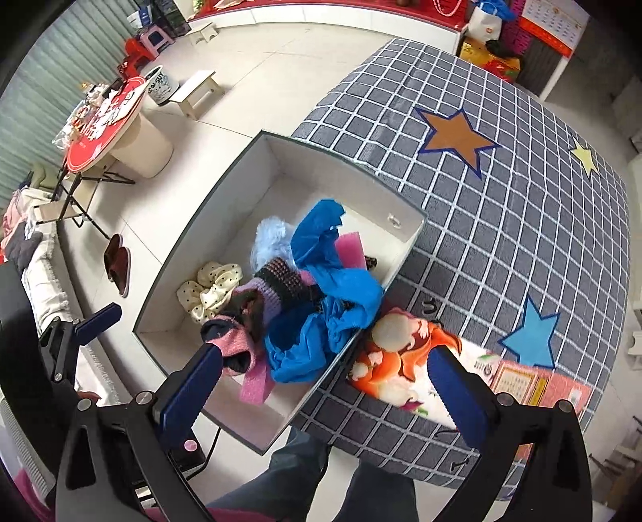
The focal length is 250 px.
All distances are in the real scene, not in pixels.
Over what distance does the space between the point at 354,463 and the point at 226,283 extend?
2.782 ft

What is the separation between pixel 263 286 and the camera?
0.756 feet

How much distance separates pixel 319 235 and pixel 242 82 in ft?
5.068

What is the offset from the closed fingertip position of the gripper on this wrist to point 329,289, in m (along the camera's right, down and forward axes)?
(0.004, -0.024, 0.080)

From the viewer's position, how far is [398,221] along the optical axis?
0.841ft

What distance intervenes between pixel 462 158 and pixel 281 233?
29.3cm

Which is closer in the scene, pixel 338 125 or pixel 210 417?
pixel 210 417

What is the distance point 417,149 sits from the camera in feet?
1.040

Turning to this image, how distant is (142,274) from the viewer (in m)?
0.982

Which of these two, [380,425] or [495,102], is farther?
[495,102]

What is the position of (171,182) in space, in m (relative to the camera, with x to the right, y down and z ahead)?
(-0.787, -0.475, 1.046)

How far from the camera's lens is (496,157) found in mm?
296

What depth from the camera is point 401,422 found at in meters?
0.258

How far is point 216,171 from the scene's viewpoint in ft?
3.308

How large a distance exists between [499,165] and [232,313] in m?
0.433

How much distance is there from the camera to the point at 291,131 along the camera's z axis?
0.989m

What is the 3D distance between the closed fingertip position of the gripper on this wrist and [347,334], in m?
0.080

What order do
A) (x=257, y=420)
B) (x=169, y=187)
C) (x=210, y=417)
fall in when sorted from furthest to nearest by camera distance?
(x=169, y=187) → (x=257, y=420) → (x=210, y=417)

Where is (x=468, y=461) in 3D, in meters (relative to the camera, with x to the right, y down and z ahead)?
(0.203, 0.261, 0.228)

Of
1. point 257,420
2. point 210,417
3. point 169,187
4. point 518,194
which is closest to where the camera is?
point 210,417

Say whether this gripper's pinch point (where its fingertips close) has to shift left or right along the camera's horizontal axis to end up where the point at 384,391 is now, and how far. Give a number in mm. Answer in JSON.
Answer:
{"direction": "right", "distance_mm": 57}

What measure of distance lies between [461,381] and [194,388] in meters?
0.103

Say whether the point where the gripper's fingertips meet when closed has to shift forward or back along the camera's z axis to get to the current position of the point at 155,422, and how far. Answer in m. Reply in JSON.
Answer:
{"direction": "back", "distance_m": 0.071}

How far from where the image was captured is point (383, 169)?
0.318 meters

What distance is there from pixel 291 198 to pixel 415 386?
0.887 ft

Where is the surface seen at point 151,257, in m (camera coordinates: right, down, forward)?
(-0.829, -0.084, 0.986)

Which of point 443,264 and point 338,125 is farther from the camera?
point 338,125
